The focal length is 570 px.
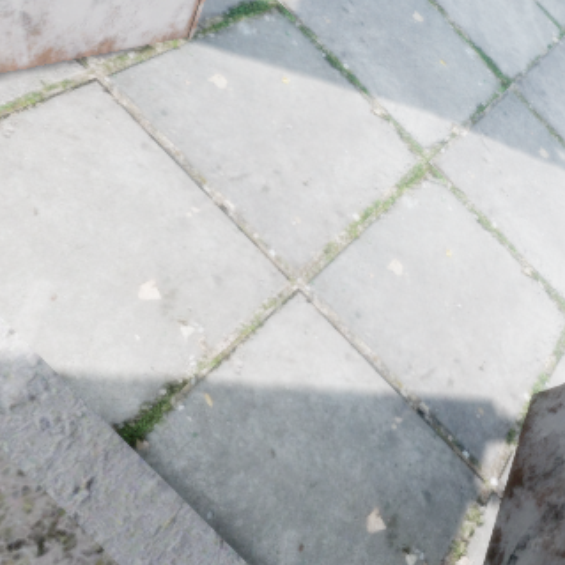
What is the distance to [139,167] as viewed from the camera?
1.96m

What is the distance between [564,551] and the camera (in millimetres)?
1446

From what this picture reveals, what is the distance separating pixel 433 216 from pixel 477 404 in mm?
827

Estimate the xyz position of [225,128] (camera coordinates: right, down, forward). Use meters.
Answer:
(-0.20, -0.57, 2.17)

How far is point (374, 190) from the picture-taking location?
234 centimetres

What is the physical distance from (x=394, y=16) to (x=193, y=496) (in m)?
2.53

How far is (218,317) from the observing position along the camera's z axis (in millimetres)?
1829

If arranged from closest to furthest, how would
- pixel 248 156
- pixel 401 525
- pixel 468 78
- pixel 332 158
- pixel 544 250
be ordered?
1. pixel 401 525
2. pixel 248 156
3. pixel 332 158
4. pixel 544 250
5. pixel 468 78

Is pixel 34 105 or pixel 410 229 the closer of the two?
pixel 34 105

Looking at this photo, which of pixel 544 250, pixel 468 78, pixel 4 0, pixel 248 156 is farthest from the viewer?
pixel 468 78

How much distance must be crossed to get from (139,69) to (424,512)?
72.3 inches

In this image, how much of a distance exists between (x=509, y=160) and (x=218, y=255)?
1727 mm

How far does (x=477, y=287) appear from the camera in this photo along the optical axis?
234cm

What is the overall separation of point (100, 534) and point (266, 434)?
54 cm

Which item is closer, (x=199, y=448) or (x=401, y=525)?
(x=199, y=448)

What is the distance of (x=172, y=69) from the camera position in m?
2.19

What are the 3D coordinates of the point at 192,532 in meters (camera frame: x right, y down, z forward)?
(-0.22, 0.63, 1.44)

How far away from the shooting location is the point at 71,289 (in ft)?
5.56

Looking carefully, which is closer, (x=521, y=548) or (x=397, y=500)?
(x=521, y=548)

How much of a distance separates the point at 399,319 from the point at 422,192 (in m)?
0.67

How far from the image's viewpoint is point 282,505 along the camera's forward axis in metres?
1.65

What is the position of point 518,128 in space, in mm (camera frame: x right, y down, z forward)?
(1284, -831, 2977)

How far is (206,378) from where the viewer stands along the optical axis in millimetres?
1728
